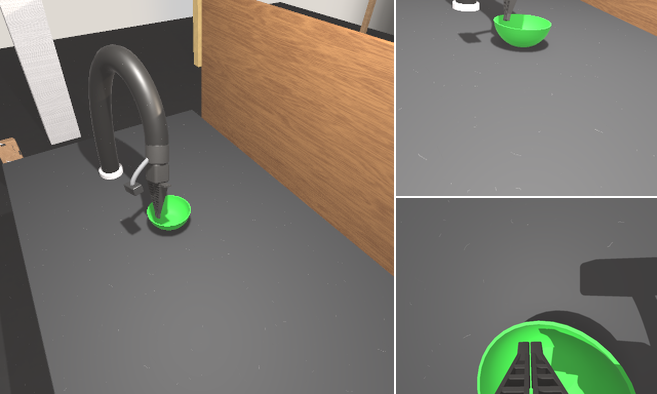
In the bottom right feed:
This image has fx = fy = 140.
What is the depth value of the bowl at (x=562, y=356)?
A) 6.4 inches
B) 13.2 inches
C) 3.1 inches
A
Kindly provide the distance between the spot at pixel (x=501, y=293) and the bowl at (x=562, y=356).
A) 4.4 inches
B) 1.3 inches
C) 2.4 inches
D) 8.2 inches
A
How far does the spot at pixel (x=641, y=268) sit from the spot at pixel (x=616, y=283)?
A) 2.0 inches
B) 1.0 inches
B
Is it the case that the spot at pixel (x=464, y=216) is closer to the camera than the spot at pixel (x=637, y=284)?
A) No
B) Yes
A
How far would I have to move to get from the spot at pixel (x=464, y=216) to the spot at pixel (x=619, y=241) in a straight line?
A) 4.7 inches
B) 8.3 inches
B
